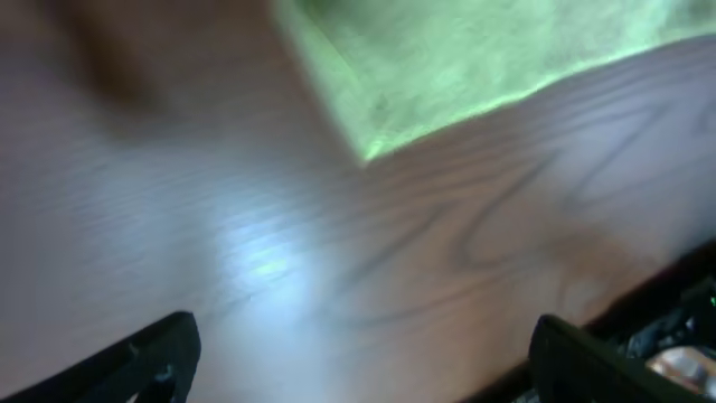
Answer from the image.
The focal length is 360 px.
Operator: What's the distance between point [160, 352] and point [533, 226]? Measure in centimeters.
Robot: about 24.3 cm
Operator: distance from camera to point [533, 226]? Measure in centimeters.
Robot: about 25.6 cm
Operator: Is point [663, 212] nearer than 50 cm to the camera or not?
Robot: yes
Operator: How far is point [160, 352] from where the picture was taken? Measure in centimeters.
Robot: about 7.8 cm
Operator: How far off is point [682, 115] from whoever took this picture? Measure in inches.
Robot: about 11.1 in
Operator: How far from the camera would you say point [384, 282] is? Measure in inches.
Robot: about 8.5 in
